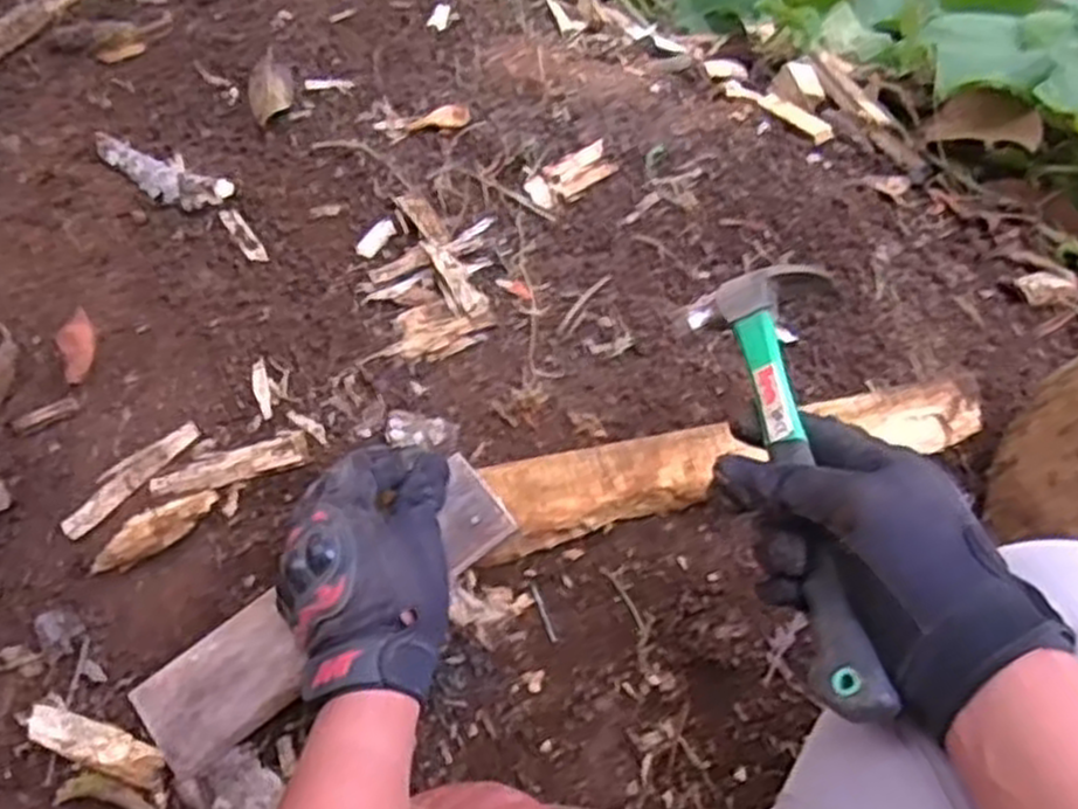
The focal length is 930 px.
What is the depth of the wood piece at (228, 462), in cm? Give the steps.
Edge pixels: (148, 488), (307, 444)
Actual size ~ 11.1 cm
Size in pixels = sqrt((307 - 148)**2 + (488 - 444)**2) = 165 px
Depth = focal length * actual size / size in pixels = 930 * 11.1 / 165 = 62.6 cm
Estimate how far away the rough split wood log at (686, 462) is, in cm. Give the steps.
Edge pixels: (508, 510), (977, 390)
Actual size ~ 32.7 cm
Size in pixels = sqrt((977 - 508)**2 + (510 - 390)**2) = 484 px
Depth = focal length * actual size / size in pixels = 930 * 32.7 / 484 = 62.8 cm
